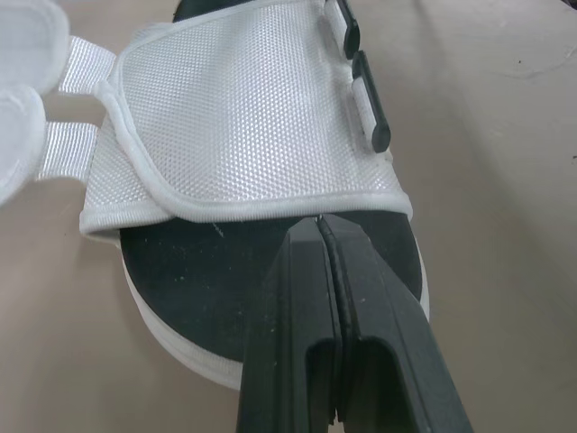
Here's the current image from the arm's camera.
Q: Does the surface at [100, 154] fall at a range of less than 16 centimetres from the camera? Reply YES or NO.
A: YES
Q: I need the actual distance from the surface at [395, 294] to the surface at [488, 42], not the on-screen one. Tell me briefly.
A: About 22.5 centimetres, straight-line.
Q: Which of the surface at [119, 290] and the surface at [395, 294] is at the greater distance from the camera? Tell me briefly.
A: I think the surface at [119, 290].
